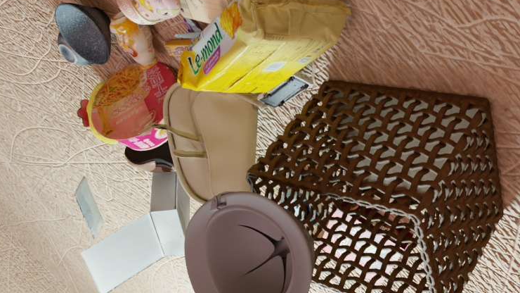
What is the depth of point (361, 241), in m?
1.145
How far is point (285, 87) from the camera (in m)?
0.989
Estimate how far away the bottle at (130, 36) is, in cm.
115.6
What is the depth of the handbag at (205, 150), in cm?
109.7
